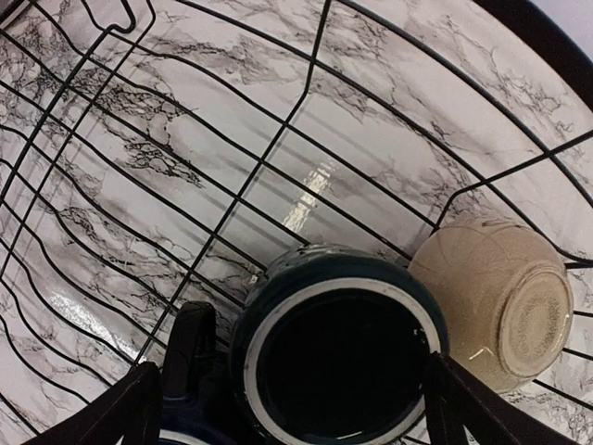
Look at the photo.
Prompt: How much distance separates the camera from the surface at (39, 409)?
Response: 19.1 cm

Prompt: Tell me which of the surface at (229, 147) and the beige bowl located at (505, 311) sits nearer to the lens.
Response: The beige bowl located at (505, 311)

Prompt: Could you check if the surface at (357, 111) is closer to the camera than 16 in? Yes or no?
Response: Yes

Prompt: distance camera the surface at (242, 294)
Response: 20.6 cm

